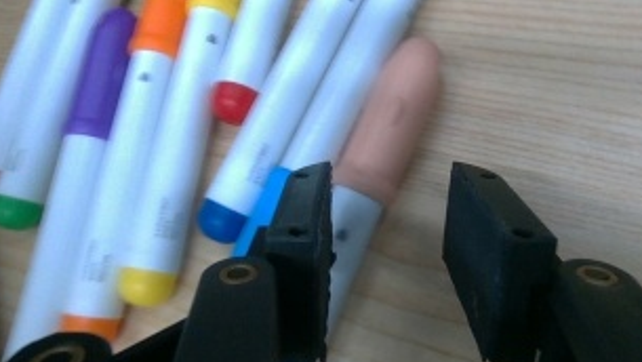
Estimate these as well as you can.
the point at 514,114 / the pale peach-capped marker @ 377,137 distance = 0.041 m
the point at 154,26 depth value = 0.148 m
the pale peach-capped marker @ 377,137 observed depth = 0.117 m
